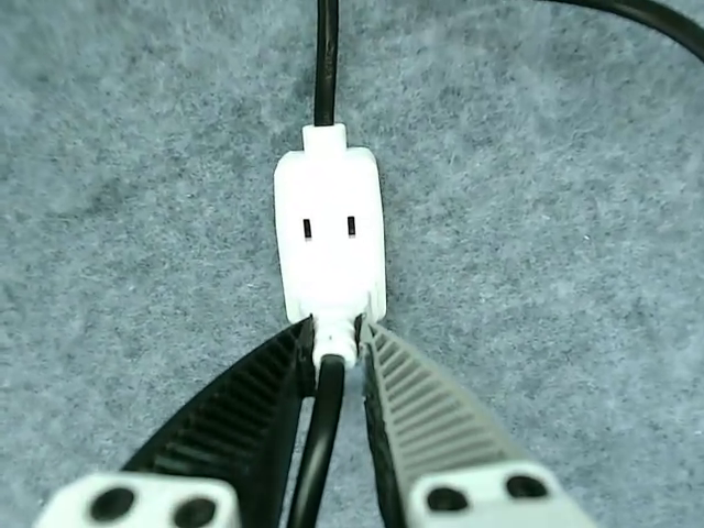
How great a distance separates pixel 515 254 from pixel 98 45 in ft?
0.365

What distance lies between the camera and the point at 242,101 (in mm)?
114

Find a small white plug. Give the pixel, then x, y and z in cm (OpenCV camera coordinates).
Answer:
(332, 350), at (-0.5, 2.1, 12.0)

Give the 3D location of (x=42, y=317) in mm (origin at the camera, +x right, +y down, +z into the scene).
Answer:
(-91, 15, 147)

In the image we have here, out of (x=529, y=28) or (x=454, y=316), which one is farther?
(x=454, y=316)

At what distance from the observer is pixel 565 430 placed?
0.552 ft

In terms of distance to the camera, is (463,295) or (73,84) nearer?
(73,84)

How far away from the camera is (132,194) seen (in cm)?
12.6

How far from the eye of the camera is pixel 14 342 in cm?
15.2

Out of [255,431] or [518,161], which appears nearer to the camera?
[255,431]

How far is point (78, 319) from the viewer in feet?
0.483

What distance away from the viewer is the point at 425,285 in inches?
5.46

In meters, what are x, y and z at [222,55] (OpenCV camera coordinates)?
(-0.028, -0.046, 0.109)

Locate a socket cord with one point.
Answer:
(327, 56)

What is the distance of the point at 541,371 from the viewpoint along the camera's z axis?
154 mm

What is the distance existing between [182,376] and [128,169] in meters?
0.069

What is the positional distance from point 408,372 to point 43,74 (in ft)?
0.344

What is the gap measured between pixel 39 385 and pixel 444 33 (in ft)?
0.525

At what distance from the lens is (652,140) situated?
117 mm

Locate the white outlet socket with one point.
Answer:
[331, 235]
